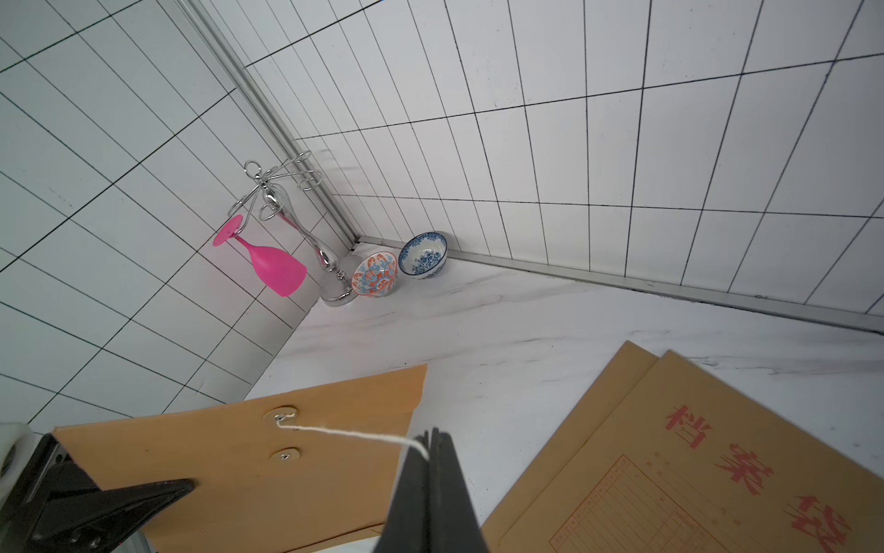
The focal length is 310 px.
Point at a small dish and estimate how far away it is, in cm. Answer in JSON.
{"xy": [421, 256], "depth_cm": 74.4}
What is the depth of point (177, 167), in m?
0.62
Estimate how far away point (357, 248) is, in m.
0.92
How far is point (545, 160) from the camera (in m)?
0.45
